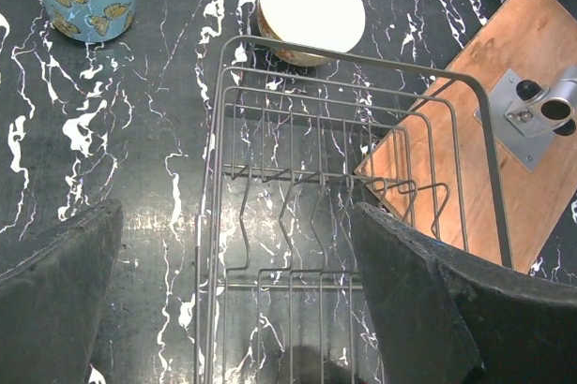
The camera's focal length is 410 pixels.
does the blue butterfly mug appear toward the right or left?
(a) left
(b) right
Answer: a
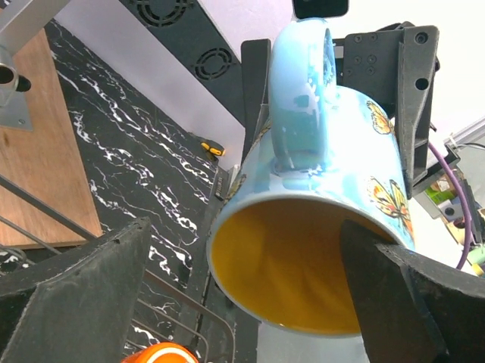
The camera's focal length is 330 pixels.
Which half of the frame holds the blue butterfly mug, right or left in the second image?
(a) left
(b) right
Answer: b
